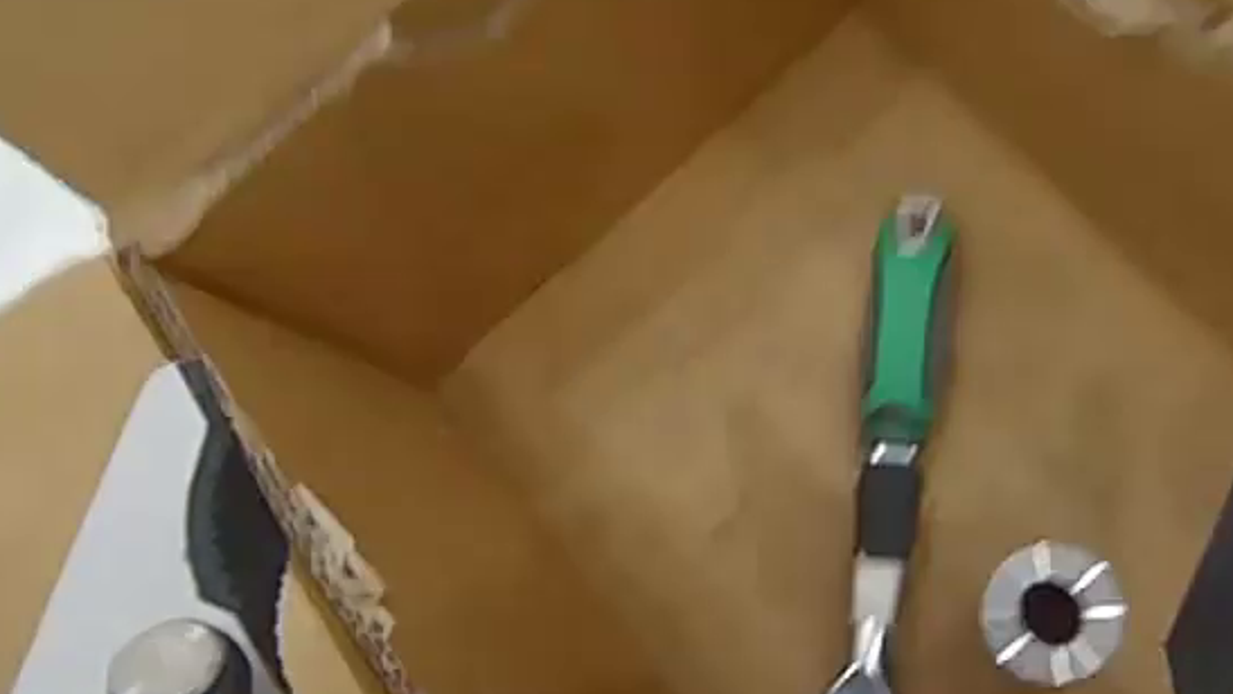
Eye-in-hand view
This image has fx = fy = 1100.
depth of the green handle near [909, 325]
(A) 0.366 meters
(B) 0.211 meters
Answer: (A)
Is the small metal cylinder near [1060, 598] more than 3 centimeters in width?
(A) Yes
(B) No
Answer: (A)
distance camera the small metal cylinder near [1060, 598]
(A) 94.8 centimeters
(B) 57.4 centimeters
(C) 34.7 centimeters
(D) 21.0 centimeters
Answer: (C)
